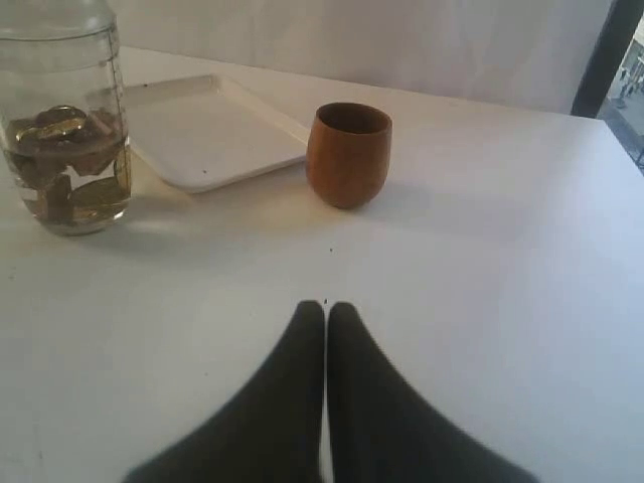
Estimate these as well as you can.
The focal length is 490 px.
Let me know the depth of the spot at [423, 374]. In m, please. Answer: 0.306
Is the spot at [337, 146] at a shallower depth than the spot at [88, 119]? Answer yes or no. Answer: no
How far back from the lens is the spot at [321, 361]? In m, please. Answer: 0.092
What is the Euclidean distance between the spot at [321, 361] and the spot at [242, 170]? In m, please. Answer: 0.379
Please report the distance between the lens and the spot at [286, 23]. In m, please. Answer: 0.698
